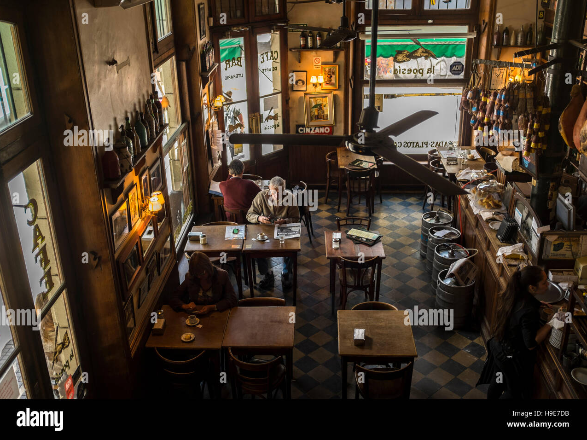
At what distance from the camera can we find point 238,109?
10397 millimetres

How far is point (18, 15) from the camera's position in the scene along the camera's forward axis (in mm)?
3761

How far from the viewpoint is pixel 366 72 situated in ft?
36.4

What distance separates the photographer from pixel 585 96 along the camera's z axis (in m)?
7.43

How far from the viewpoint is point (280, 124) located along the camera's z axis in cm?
1142

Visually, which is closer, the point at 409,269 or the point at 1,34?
the point at 1,34

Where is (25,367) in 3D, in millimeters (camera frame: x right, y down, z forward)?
(-1868, 1029, 3738)

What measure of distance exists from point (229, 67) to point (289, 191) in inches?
124

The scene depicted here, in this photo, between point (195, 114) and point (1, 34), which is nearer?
point (1, 34)

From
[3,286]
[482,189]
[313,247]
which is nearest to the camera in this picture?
[3,286]

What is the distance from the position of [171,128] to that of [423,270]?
4549 mm

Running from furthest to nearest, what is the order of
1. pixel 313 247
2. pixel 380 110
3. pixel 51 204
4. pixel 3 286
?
pixel 380 110 > pixel 313 247 > pixel 51 204 > pixel 3 286

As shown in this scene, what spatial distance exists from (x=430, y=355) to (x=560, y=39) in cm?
390

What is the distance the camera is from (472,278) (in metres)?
7.11

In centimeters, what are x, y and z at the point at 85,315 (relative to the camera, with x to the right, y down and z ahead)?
(-187, 86, 484)

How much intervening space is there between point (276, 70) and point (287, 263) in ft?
15.0

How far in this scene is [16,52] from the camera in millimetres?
3765

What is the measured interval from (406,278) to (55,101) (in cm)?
598

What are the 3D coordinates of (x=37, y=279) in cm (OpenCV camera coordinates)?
(-193, 45, 404)

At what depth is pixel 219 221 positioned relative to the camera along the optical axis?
908cm

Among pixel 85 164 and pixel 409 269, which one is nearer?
pixel 85 164

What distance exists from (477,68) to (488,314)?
216 inches

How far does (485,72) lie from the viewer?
10.4 metres
